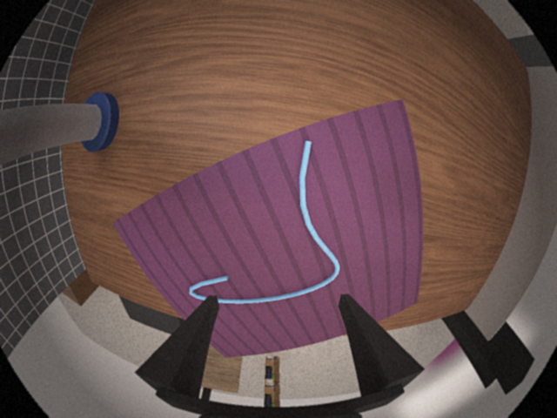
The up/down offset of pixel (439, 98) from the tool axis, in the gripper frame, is 8 inches up.
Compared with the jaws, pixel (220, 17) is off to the left.
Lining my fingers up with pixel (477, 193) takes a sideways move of 15 inches to the right.
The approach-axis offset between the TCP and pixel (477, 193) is 5 inches.
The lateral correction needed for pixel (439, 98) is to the right.
